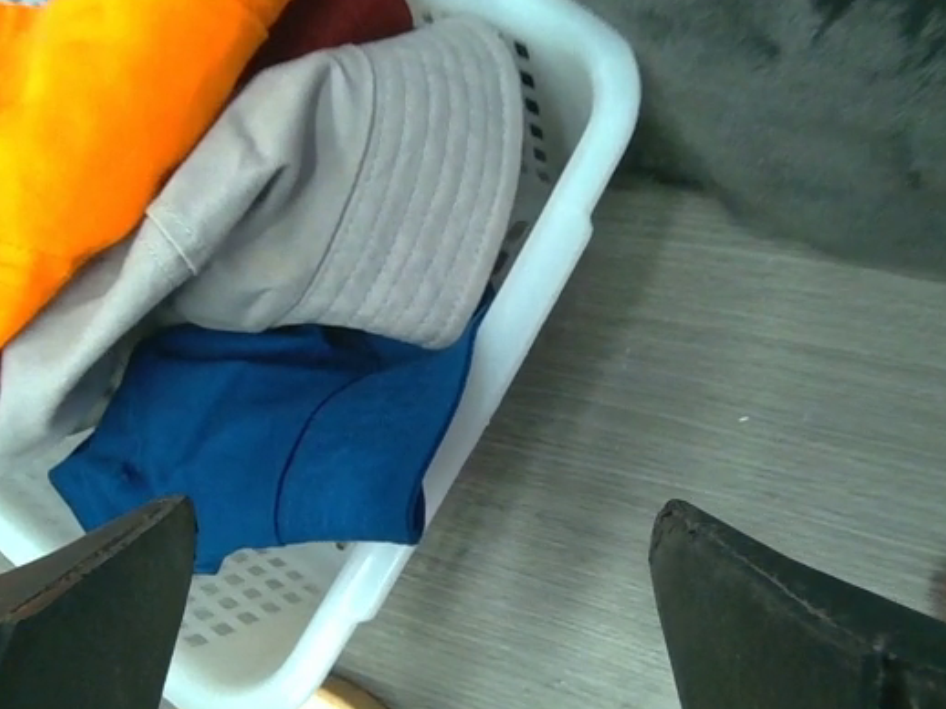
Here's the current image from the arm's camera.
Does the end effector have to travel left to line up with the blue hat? Yep.
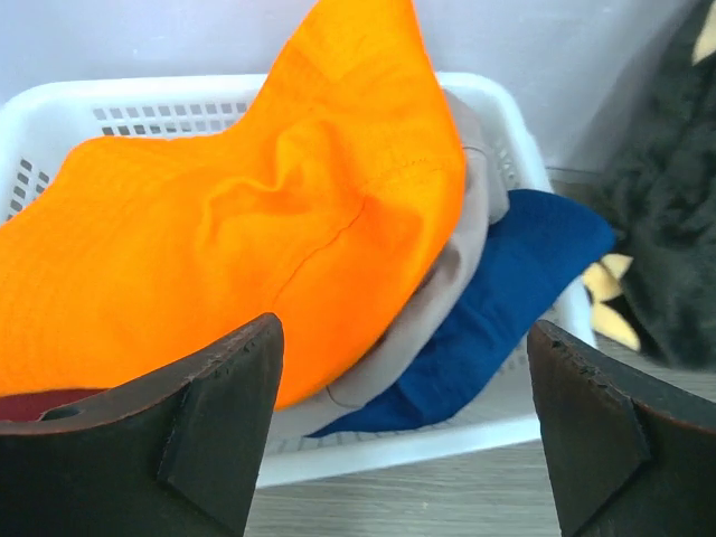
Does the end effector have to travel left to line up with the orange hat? Yep.
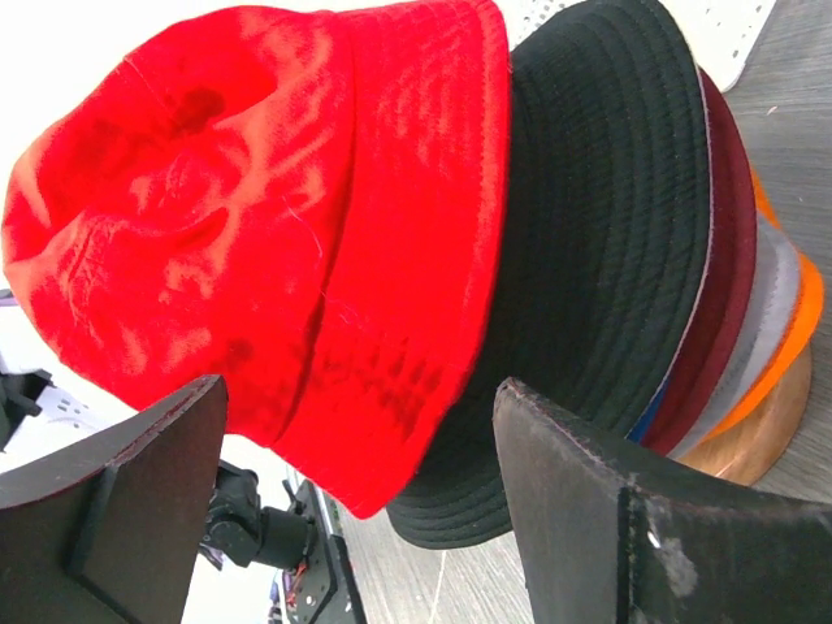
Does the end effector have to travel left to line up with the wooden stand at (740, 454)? Nope.
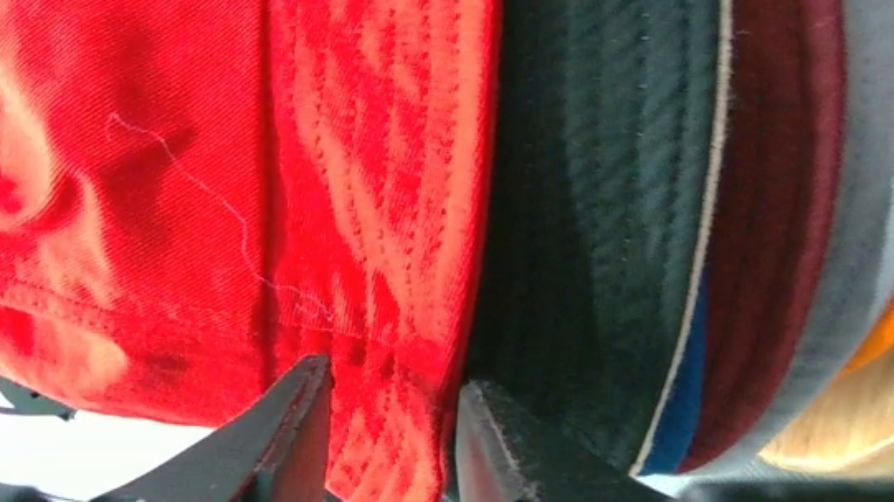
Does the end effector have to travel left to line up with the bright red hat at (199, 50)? Yep.
